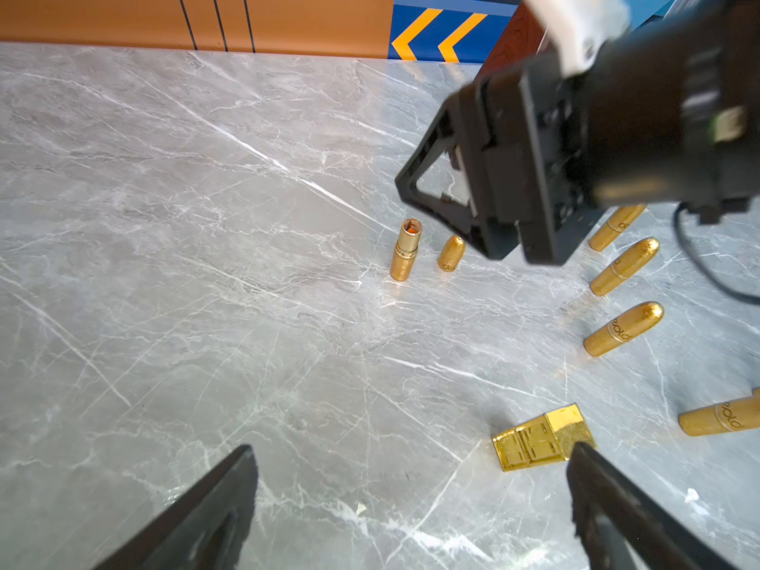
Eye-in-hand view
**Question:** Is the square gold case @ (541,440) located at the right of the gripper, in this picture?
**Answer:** yes

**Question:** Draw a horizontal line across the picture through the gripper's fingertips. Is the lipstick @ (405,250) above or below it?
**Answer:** above

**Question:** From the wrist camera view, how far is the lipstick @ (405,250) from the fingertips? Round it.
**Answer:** 0.17 metres

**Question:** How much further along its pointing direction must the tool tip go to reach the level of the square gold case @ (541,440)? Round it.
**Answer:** 0.06 metres

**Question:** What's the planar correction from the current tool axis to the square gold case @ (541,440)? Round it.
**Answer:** right 0.07 metres, then down 0.07 metres

